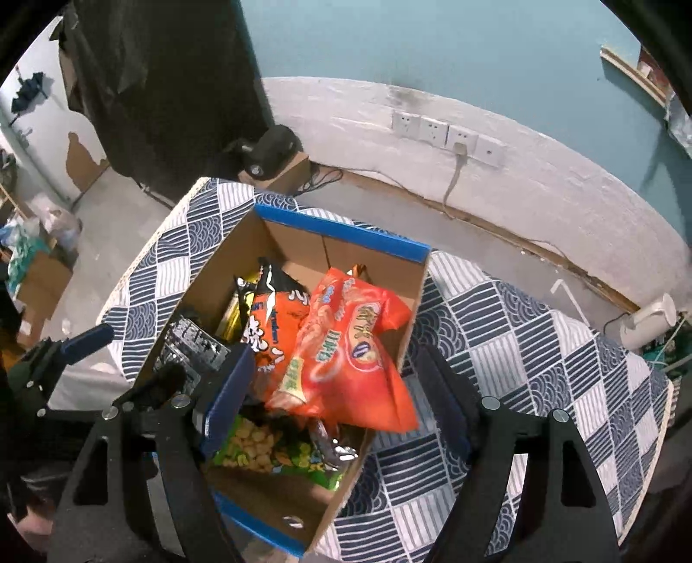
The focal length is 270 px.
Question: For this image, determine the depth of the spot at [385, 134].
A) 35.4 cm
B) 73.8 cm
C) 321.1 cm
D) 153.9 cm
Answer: B

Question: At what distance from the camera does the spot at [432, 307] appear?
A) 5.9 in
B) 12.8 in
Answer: B

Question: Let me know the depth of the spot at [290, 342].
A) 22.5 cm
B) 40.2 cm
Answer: A

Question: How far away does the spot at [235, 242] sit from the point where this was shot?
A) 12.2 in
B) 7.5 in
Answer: A

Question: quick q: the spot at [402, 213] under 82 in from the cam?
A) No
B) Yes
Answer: B

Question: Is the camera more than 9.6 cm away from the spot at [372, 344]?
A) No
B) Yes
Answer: B

